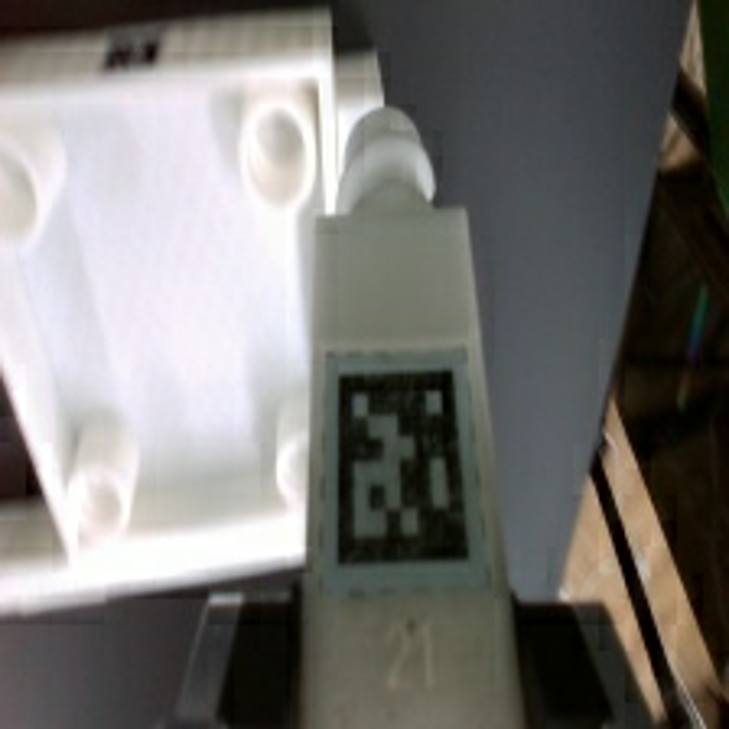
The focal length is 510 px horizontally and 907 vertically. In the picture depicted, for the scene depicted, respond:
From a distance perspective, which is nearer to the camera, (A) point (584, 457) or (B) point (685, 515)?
(A) point (584, 457)

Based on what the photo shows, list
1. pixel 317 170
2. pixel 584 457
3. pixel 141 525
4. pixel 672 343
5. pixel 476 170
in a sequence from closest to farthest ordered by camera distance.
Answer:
1. pixel 317 170
2. pixel 476 170
3. pixel 141 525
4. pixel 584 457
5. pixel 672 343

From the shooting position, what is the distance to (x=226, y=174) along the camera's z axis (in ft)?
0.811

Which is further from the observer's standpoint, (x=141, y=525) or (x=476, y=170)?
(x=141, y=525)

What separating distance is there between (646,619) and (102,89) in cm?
80.0

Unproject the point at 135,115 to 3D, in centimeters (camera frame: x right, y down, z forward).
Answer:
(-10.6, -6.2, 23.3)

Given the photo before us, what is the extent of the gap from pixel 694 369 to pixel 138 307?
4.501ft

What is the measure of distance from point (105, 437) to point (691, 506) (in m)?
1.375

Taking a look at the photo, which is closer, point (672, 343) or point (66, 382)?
point (66, 382)

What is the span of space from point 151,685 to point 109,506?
132mm

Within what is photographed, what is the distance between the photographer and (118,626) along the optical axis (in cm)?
35.9

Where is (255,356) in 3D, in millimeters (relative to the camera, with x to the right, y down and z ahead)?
(-63, -1, 285)

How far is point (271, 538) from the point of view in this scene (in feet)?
0.986

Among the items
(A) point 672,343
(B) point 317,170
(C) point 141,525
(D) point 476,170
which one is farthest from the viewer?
(A) point 672,343

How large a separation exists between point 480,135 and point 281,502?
166mm

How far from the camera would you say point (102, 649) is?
1.198 ft

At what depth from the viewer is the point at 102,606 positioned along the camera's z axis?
1.148ft

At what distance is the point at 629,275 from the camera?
29.8 cm

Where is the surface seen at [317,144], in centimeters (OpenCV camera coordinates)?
(-2.3, -5.3, 22.8)

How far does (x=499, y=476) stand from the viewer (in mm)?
346

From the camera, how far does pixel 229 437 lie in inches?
11.91

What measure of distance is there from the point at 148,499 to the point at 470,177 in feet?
0.708

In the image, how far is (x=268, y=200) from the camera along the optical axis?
0.756 ft
